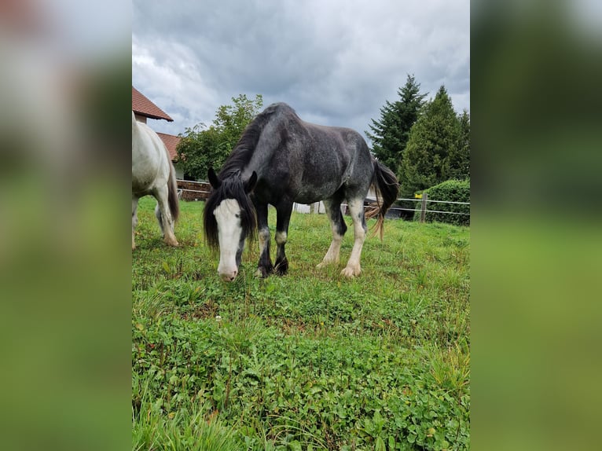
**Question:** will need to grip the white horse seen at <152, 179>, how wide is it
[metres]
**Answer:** 0.51

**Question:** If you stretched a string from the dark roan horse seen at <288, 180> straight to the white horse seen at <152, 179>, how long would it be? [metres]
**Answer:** 1.72

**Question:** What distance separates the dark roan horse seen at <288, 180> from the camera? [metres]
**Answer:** 3.49

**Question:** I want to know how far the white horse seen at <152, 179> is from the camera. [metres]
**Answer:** 4.16

